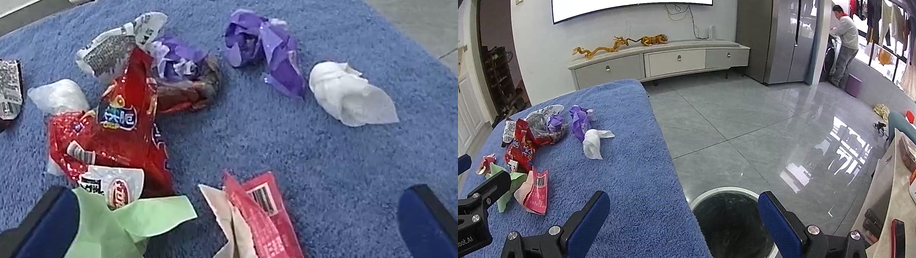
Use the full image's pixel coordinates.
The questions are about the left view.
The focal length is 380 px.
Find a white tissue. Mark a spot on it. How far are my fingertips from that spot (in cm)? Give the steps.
Where the fingertips would meet: at (237, 175), depth ≈ 13.1 cm
White tissue: at (347, 92), depth ≈ 23.4 cm
Forward = object depth - fingertip depth = 23.4 - 13.1 = 10.3 cm
Right of the fingertips ≈ 6.9 cm
Down from the fingertips ≈ -2.5 cm
Distance = sqrt(forward^2 + right^2 + down^2) = sqrt(10.3^2 + 6.9^2 + (-2.5)^2) = 12.6 cm
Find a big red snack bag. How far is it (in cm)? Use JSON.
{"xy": [120, 128], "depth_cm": 22.2}
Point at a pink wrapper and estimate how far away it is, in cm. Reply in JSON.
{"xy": [266, 231], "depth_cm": 17.6}
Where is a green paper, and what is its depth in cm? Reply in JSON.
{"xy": [114, 247], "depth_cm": 17.0}
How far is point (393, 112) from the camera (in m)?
0.229
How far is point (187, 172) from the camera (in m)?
0.234
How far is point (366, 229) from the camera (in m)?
0.185
